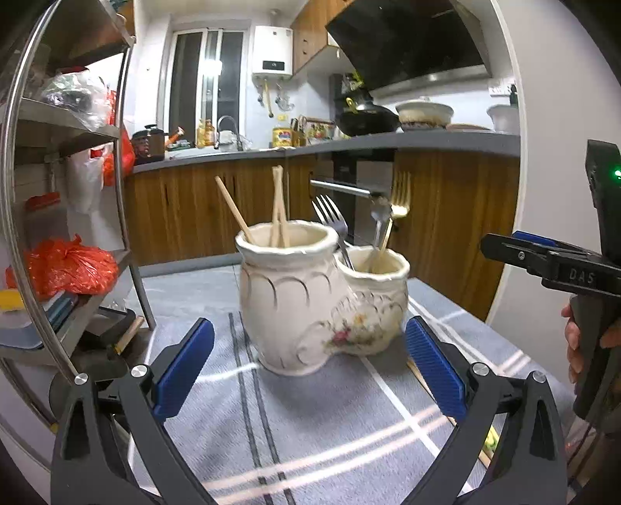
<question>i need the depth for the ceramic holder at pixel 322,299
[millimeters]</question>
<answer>About 182 mm.</answer>
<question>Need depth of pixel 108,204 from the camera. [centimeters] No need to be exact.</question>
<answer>About 107 cm.</answer>
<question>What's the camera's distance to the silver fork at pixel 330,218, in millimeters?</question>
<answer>About 262 mm.</answer>
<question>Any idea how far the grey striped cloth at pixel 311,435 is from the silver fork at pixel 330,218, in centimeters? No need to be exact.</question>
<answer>About 22 cm.</answer>
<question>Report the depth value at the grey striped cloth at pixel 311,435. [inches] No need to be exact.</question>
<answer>About 6 in.</answer>
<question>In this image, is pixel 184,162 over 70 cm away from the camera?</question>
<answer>Yes.</answer>
